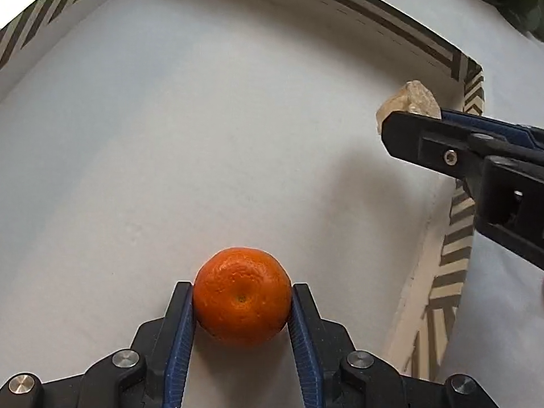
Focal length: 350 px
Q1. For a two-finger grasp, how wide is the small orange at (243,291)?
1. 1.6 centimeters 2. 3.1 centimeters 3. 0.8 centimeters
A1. 2

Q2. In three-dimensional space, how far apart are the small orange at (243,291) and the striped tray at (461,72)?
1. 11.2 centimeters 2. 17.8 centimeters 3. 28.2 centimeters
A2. 2

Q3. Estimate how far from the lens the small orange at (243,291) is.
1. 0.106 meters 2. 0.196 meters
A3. 1

